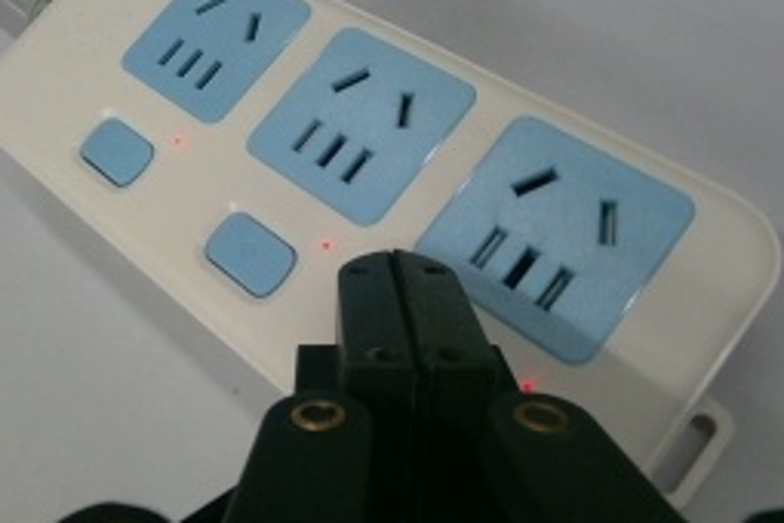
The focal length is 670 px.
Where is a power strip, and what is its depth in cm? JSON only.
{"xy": [265, 139], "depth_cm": 13.2}
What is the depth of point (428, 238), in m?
0.115
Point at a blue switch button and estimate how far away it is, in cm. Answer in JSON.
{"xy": [247, 250], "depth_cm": 12.4}
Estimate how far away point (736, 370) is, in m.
0.120
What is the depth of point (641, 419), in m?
0.096
